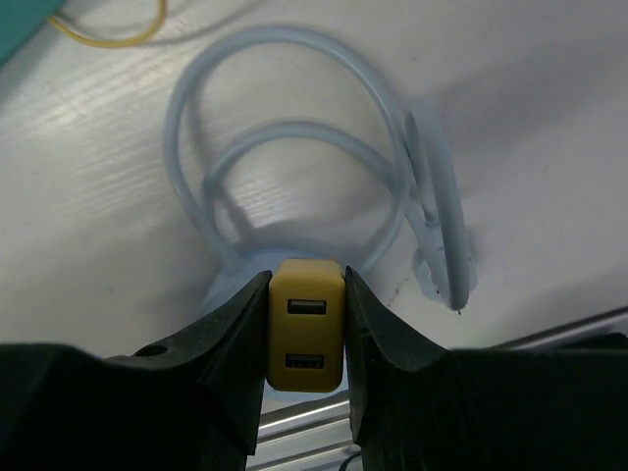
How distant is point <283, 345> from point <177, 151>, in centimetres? Approximately 16.1 centimetres.
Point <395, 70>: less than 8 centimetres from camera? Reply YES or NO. NO.
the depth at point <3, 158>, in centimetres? Approximately 20.9 centimetres.
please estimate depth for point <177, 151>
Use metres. Approximately 0.207 metres.
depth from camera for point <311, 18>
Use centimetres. Approximately 18.2 centimetres.
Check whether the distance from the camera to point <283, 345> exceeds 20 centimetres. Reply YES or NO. NO.
